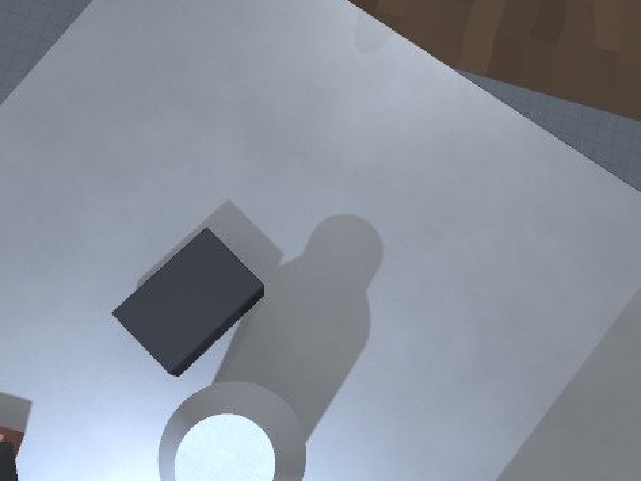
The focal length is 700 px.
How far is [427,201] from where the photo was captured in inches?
15.14

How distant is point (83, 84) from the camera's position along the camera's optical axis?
38.6cm

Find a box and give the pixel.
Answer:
(190, 302)

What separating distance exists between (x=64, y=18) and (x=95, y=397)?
0.211m

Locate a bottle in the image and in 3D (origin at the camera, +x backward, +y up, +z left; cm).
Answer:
(232,457), at (-20.8, -6.5, 2.7)

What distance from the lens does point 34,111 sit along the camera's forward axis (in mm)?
381

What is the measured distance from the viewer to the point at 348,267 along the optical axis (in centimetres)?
37.2

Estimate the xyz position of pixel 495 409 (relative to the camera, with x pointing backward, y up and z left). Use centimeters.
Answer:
(-36.0, -8.9, -9.2)

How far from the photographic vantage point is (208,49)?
1.302 ft

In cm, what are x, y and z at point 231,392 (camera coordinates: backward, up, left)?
(-24.7, -5.4, 3.2)

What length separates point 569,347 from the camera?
0.370 meters

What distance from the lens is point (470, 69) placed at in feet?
4.107

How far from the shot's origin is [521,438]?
357 millimetres
